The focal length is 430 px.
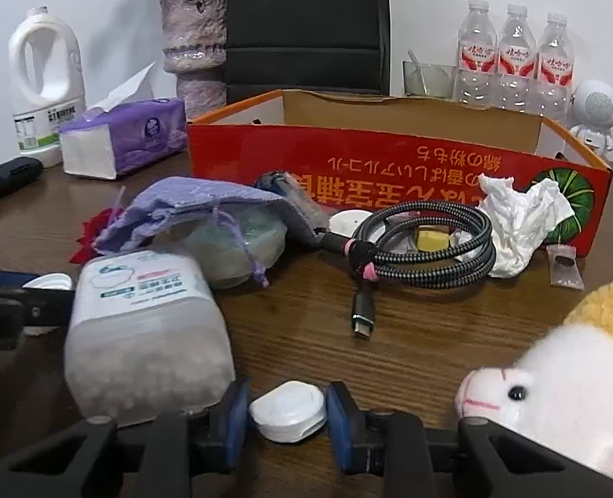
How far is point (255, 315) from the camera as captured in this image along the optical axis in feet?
0.743

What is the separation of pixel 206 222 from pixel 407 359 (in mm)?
118

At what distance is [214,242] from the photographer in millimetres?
215

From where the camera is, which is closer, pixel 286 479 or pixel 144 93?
pixel 286 479

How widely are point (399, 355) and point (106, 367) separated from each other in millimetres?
131

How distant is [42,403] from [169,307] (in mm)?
87

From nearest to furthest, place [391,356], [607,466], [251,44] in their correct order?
[607,466] < [391,356] < [251,44]

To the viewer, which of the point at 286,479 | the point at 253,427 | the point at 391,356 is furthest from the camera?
the point at 391,356

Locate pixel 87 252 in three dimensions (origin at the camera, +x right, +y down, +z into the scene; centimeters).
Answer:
(-14.2, 0.0, 25.5)

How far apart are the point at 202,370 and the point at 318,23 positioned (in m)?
0.587

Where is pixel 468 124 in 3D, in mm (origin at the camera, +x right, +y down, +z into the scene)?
(192, -150, 473)

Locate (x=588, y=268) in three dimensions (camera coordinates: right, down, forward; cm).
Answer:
(21.1, 0.9, 27.3)

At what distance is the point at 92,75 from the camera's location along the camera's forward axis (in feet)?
3.016

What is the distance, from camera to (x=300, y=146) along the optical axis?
1.025 feet

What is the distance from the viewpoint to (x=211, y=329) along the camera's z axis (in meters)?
0.160

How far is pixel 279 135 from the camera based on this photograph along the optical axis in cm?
31.3

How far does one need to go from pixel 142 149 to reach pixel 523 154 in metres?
0.398

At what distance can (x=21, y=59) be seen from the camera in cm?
46.3

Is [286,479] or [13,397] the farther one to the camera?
[13,397]

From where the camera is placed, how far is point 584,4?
0.510 metres

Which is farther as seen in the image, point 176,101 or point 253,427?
point 176,101

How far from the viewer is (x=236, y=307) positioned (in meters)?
0.234

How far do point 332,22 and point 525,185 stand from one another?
0.445 meters
